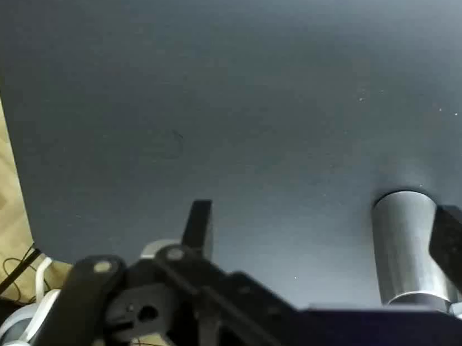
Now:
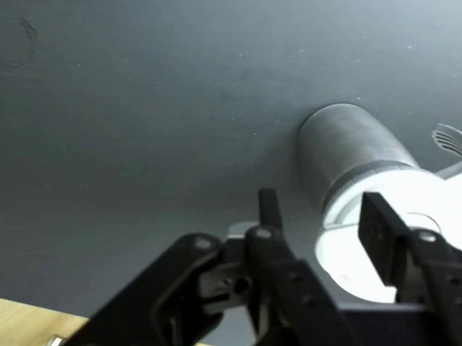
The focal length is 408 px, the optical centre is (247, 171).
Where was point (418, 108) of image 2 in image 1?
out of view
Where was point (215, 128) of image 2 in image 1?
[313, 200]
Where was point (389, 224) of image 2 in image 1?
on the gripper
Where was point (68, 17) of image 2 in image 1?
[210, 130]
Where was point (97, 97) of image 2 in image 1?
[230, 178]
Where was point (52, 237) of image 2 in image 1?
hidden
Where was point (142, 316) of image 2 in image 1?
on the gripper
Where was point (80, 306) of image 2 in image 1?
hidden
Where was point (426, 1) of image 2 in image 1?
out of view
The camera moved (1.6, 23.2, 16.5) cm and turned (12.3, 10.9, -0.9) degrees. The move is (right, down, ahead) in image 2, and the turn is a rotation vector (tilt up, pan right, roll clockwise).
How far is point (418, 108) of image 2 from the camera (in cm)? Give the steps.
In image 1: out of view, so can't triangulate
Depth ≈ 44.3 cm
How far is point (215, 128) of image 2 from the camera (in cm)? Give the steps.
In image 1: (313, 200)
Lens distortion: small
With the camera's turn undone = (313, 200) rotated by (-12.3, -10.9, 0.9) degrees = (234, 291)
Disparity in y = 291 - 128 = 163 px
Pixels from centre = 291 - 171 = 120 px
Depth = (focal length * move down - pixels from centre * move ahead) / disparity = (408 * 23.2 - 120 * 16.5) / 163 = (9465.6 - 1980) / 163 = 7485.6 / 163 = 45.9 cm
